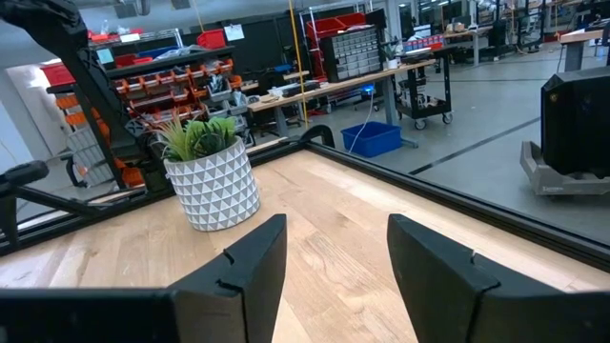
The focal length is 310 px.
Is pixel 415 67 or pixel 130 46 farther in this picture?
pixel 130 46

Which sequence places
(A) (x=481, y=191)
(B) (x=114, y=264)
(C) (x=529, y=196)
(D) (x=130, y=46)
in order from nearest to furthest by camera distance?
(B) (x=114, y=264)
(C) (x=529, y=196)
(A) (x=481, y=191)
(D) (x=130, y=46)

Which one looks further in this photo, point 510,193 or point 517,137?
point 517,137

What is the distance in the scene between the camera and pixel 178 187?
0.479 m

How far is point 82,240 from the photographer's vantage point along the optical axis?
572mm

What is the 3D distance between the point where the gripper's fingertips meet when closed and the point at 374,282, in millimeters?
242

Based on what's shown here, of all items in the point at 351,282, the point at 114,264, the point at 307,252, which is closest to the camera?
the point at 351,282

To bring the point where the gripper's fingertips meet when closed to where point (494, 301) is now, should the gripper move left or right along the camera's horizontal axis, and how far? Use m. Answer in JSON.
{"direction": "right", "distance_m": 0.023}

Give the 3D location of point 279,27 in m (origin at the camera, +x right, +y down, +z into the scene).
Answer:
(-0.316, -1.713, 3.624)

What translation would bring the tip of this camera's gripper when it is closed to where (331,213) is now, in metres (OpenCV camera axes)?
(0.027, 0.045, 0.363)

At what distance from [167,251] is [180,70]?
1.839 metres

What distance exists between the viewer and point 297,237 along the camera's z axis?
0.430 metres

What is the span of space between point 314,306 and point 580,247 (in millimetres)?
261

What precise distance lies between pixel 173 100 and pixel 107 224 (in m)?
1.589

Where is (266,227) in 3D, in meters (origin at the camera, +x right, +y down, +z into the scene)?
(-0.012, 0.016, 0.092)

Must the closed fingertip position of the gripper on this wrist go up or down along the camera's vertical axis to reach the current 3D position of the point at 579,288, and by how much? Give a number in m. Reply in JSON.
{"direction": "down", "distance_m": 0.082}

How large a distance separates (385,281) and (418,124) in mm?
3322

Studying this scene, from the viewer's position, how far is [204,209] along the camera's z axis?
482mm

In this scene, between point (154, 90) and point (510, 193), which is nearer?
point (510, 193)

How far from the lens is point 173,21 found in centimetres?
422.7

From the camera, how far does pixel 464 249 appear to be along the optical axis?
0.076m

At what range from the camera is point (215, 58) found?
2077 millimetres

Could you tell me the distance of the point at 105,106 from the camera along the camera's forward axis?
585 mm

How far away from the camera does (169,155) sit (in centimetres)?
48.8

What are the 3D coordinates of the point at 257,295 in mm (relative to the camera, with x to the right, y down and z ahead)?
(-11, 28, 69)

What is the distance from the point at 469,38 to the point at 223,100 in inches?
177.50

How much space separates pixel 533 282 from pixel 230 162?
44.4 centimetres
